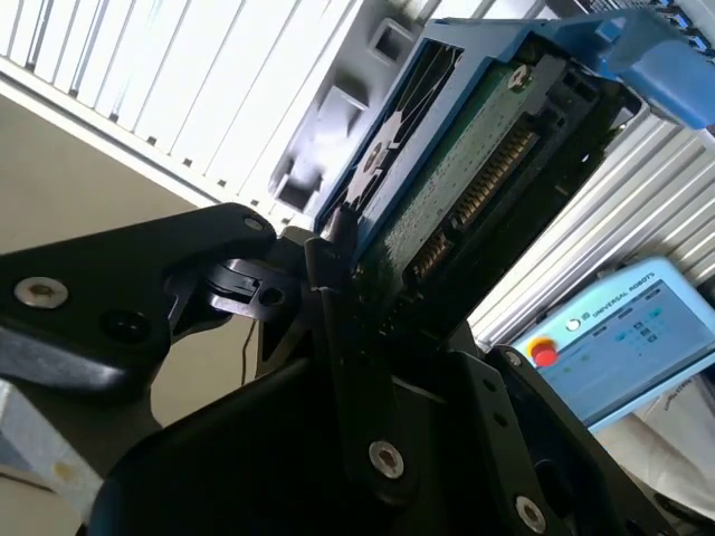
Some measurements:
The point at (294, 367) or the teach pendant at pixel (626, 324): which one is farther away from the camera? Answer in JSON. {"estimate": "teach pendant at pixel (626, 324)"}
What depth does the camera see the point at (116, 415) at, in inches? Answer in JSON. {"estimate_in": 2.6}
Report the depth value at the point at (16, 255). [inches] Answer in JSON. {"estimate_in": 2.8}
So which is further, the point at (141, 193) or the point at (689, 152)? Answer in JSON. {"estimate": "point at (141, 193)"}
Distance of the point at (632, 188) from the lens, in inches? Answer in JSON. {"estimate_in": 18.7}
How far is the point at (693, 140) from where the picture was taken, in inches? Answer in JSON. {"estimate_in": 17.6}
